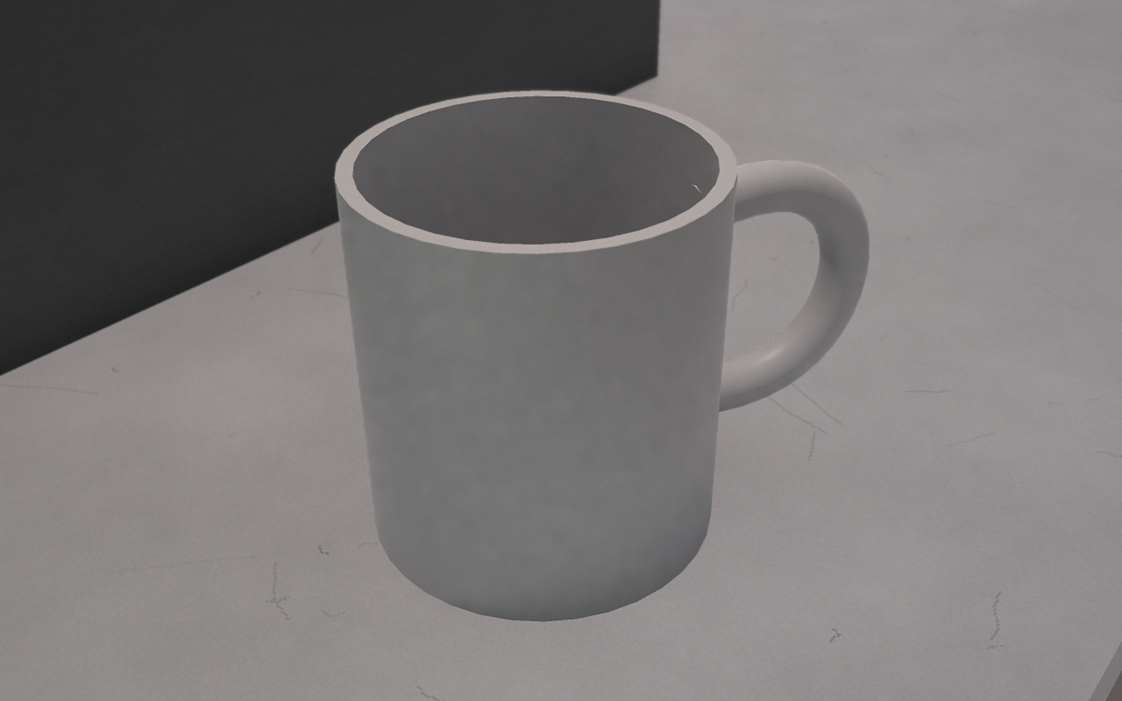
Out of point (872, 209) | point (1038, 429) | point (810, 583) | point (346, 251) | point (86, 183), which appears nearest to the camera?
point (346, 251)

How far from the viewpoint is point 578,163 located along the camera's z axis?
0.24m

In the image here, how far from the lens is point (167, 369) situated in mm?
288

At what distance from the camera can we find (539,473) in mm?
198

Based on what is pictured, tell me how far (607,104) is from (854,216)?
0.05 meters

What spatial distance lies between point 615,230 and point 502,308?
6.7cm

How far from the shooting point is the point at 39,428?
0.27m

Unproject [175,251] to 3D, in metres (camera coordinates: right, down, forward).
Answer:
(-0.101, -0.026, 0.313)

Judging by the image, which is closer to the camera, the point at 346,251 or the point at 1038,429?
the point at 346,251

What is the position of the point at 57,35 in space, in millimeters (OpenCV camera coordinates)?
(-114, -71, 268)

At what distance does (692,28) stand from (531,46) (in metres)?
0.14

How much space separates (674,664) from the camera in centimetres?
20.7

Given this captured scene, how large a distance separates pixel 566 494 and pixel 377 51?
7.45 inches

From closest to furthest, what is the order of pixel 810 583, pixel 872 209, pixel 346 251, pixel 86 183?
pixel 346 251 → pixel 810 583 → pixel 86 183 → pixel 872 209

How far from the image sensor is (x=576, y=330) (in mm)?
184

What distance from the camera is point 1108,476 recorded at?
0.25 meters

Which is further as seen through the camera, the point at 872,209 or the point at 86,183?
the point at 872,209

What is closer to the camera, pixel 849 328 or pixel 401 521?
pixel 401 521

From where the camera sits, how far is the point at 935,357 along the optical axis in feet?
0.95

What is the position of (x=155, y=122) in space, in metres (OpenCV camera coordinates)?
(-0.101, -0.057, 0.295)

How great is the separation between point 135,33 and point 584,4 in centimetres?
17.4

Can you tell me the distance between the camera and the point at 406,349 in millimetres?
193
